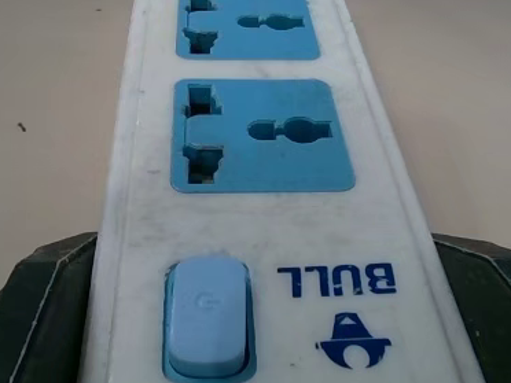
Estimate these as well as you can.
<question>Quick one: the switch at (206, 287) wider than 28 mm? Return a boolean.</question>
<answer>False</answer>
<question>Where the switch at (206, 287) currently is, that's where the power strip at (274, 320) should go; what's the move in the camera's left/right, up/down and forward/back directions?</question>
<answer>Left: 9 mm, up: 4 mm, forward: 1 mm.</answer>
